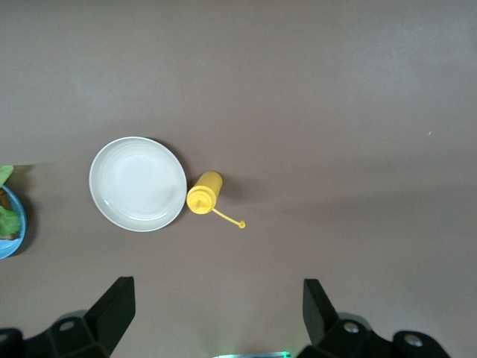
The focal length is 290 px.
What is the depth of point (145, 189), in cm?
60.1
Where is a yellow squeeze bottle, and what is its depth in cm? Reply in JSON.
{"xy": [203, 195], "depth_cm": 44.8}
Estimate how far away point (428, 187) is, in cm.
59.0
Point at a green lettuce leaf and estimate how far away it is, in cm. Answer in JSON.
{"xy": [10, 224], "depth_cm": 60.4}
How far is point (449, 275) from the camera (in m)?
0.63
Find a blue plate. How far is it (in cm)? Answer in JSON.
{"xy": [9, 246], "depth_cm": 62.8}
